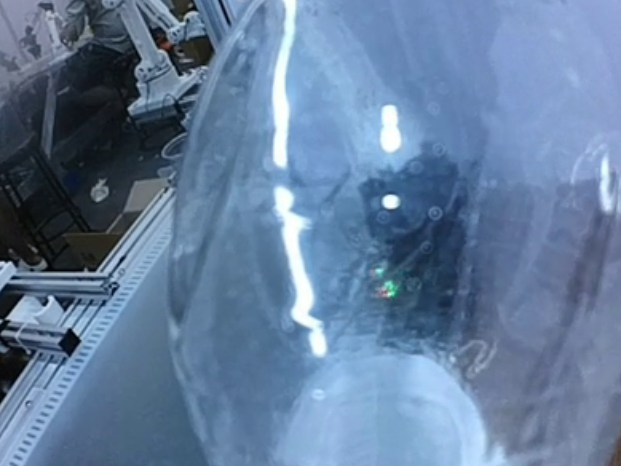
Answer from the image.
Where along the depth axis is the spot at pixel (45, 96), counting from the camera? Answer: 290.7 centimetres
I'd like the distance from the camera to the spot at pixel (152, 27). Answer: 122.2 centimetres
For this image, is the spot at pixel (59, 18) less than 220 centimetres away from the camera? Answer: no
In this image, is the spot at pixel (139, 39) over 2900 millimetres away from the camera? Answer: no
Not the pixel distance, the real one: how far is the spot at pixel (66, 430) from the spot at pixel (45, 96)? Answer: 286.5 centimetres
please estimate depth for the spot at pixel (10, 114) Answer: 264.0 centimetres
